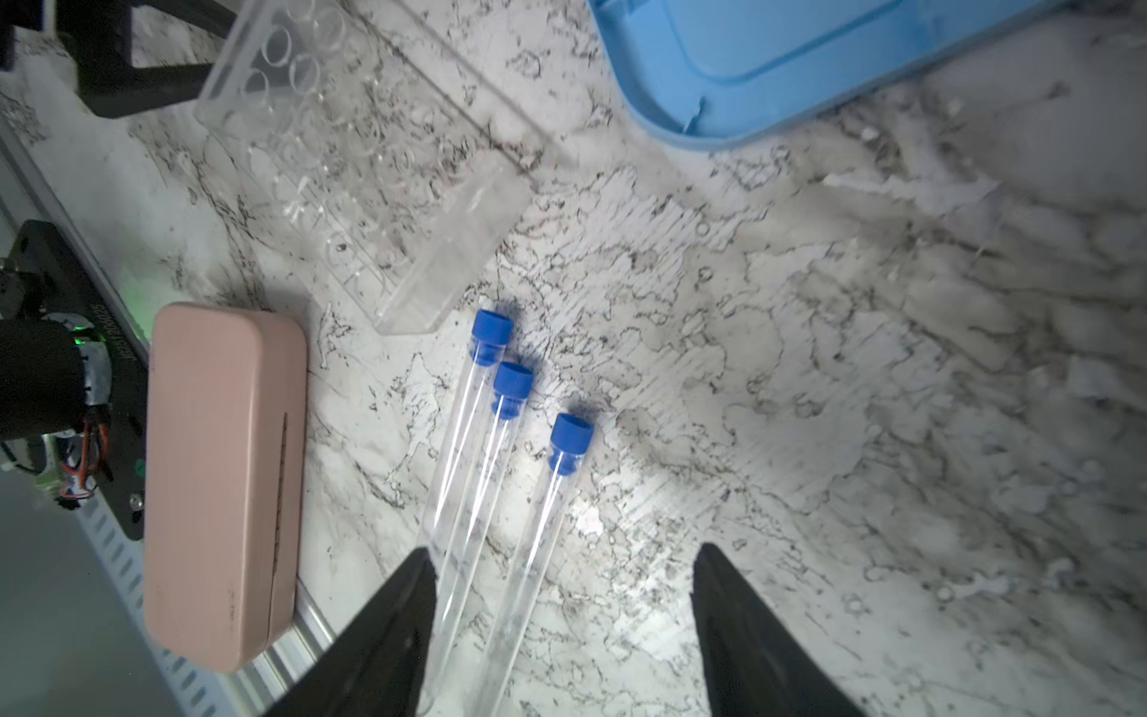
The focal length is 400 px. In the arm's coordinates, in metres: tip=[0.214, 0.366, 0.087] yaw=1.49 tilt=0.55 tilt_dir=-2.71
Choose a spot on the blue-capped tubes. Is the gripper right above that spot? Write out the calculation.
Blue-capped tubes: at (545, 515)
Going straight down, the gripper lands at: (603, 476)
Gap right in the image ≈ -0.026 m
Gap up in the image ≈ -0.018 m
Image right, in the arm's axes = (cos(yaw), sin(yaw)) = (cos(1.49), sin(1.49)) = (0.081, 0.997)
Image up, in the arm's axes = (-sin(yaw), cos(yaw)) = (-0.997, 0.081)
Move = gap right × image right + gap up × image up = -0.026 × (0.081, 0.997) + (-0.018) × (-0.997, 0.081) = (0.016, -0.027) m
New position = tip + move = (0.214, 0.366) + (0.016, -0.027) = (0.230, 0.339) m
Distance to move = √(0.016² + (-0.027)²) = 0.031 m
Lined up (within 0.02 m)? 0.031 ≥ 0.02, so no
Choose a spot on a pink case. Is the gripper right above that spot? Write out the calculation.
Pink case: at (223, 484)
Going straight down, the gripper lands at: (603, 476)
Gap right in the image ≈ -0.173 m
Gap up in the image ≈ -0.010 m
Image right, in the arm's axes = (cos(yaw), sin(yaw)) = (cos(1.49), sin(1.49)) = (0.081, 0.997)
Image up, in the arm's axes = (-sin(yaw), cos(yaw)) = (-0.997, 0.081)
Move = gap right × image right + gap up × image up = -0.173 × (0.081, 0.997) + (-0.010) × (-0.997, 0.081) = (-0.004, -0.173) m
New position = tip + move = (0.214, 0.366) + (-0.004, -0.173) = (0.210, 0.193) m
Distance to move = √((-0.004)² + (-0.173)²) = 0.173 m
Lined up (within 0.02 m)? 0.173 ≥ 0.02, so no
